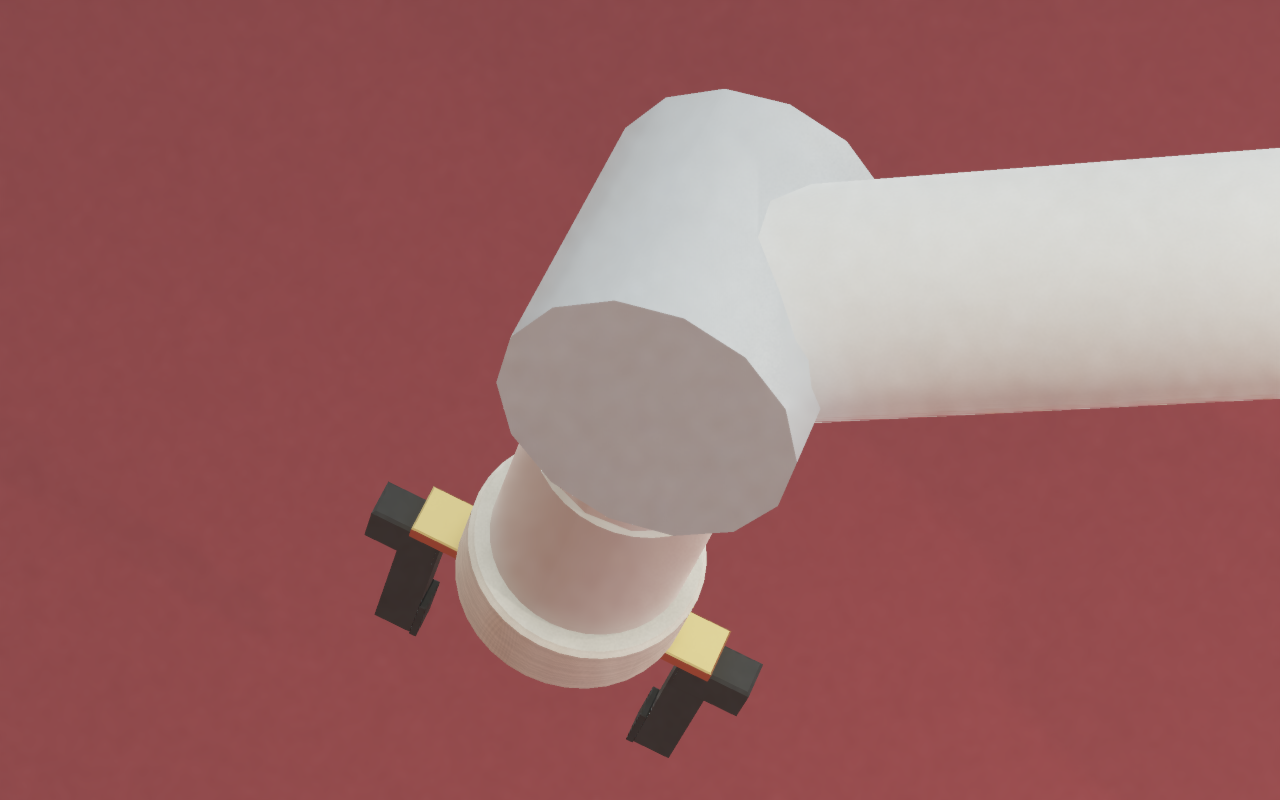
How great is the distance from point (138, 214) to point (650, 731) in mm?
430

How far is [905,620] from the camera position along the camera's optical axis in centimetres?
117.9

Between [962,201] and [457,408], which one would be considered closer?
[962,201]

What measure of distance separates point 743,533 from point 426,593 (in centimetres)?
23.1

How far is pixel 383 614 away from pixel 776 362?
0.946 ft

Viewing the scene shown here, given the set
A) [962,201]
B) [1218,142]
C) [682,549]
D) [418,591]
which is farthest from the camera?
[1218,142]

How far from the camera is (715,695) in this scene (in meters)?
0.968

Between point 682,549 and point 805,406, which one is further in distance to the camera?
point 682,549

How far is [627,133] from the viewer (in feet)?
2.717

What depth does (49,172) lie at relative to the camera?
1.350 m

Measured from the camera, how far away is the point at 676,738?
100.4 cm

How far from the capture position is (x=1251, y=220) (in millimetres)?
739

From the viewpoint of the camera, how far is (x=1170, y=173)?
2.476 ft

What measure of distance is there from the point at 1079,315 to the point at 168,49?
2.440 feet

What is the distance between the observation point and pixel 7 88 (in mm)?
1389

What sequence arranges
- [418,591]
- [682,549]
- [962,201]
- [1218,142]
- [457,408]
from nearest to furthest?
[962,201]
[682,549]
[418,591]
[457,408]
[1218,142]

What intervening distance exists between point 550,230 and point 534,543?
455mm

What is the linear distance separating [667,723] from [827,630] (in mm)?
188

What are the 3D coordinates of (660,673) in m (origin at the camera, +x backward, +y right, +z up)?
(-1.159, 0.007, -0.100)

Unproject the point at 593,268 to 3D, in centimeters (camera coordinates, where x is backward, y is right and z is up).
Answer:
(-77.2, -1.1, 3.2)

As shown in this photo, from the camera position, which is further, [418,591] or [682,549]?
[418,591]

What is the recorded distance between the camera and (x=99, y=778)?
1.120m

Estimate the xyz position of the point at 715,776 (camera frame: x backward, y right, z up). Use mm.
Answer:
(-1125, 27, -134)
